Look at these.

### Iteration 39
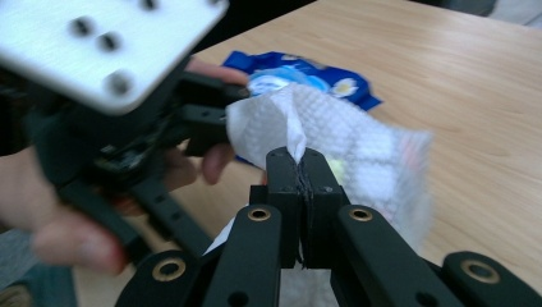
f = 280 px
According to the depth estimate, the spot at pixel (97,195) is 9 cm from the camera.
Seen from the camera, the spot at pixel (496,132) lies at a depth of 26 cm.
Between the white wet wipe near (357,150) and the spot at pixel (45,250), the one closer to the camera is the spot at pixel (45,250).
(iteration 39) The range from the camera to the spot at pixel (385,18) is 45 cm.

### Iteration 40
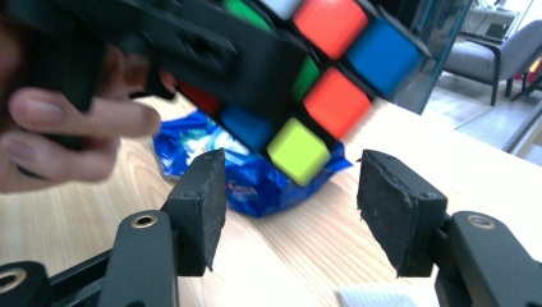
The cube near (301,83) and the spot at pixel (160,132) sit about 28 cm from each other.
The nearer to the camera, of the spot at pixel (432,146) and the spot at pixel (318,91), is the spot at pixel (318,91).

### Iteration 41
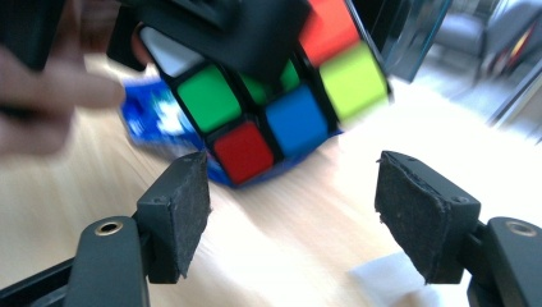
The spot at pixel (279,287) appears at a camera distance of 17 cm.
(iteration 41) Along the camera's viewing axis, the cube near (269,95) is 7 cm out.
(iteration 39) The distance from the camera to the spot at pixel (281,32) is 47 cm.
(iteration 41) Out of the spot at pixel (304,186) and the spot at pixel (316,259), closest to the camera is the spot at pixel (316,259).
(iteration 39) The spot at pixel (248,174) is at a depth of 27 cm.
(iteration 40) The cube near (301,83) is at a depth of 7 cm.
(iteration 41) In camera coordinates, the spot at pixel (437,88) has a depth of 233 cm.
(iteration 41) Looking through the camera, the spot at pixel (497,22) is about 244 cm away.
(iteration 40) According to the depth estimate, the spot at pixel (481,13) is 325 cm from the camera.
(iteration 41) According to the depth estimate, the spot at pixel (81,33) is 10 cm from the camera.
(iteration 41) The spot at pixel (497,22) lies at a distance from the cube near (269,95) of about 332 cm.
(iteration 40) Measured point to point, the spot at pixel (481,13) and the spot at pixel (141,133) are 435 cm apart.
